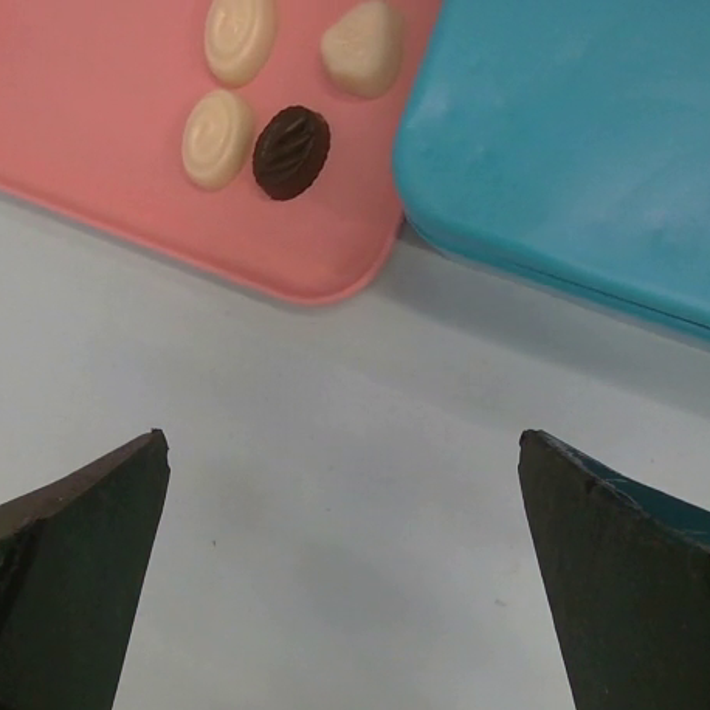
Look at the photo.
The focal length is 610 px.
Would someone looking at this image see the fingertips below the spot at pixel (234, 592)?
No

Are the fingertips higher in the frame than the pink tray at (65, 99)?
No

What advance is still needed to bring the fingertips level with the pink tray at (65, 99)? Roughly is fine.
18 centimeters

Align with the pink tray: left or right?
Left

